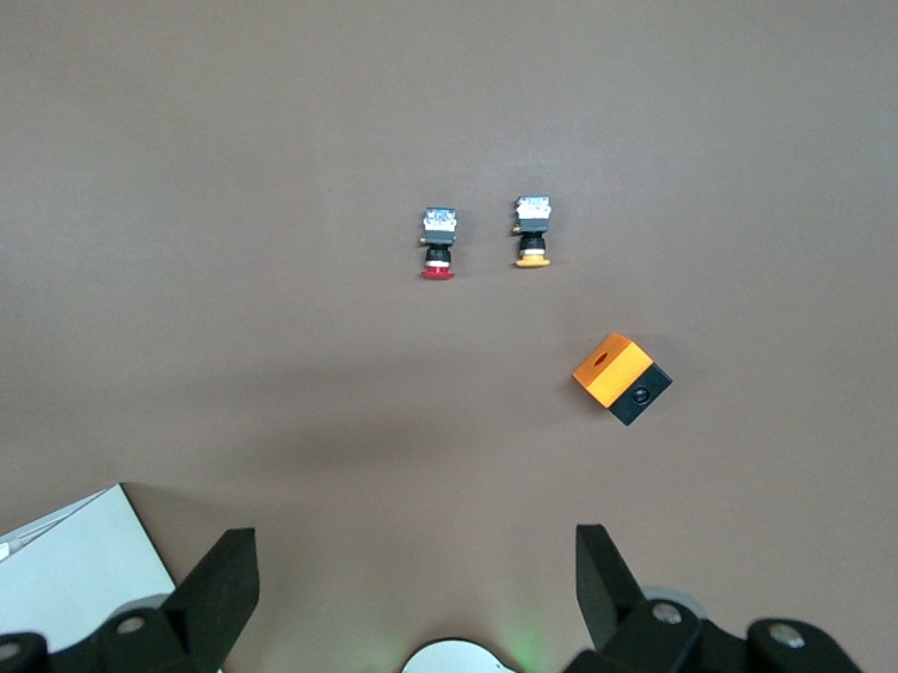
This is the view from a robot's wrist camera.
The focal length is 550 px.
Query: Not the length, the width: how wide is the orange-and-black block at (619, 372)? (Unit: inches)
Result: I'd say 3.6 inches.
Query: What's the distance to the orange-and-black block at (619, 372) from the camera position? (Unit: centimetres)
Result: About 58.5 centimetres from the camera.
